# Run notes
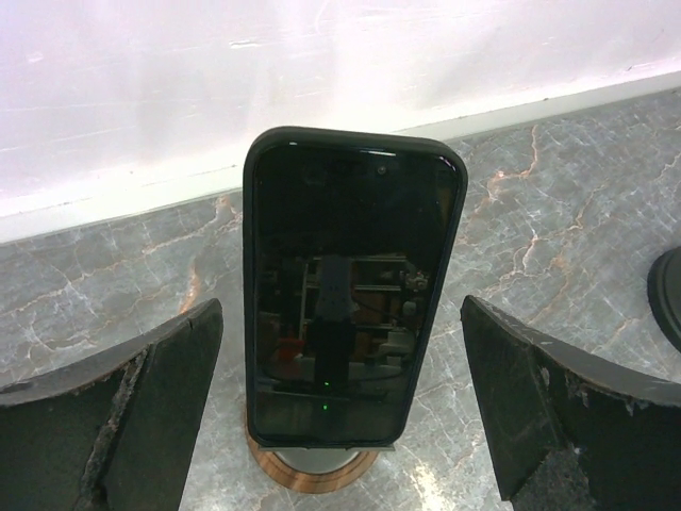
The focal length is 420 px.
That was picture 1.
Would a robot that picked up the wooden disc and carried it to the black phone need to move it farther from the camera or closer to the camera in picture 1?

closer

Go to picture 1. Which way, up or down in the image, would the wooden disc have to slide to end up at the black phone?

up

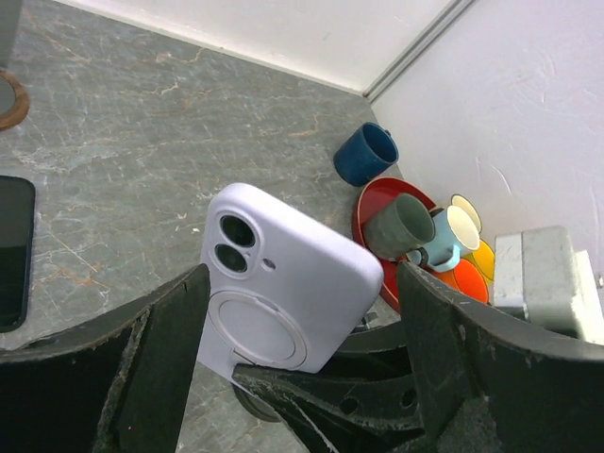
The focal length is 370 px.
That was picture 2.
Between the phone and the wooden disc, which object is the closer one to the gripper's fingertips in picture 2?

the phone

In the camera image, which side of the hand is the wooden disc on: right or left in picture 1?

left

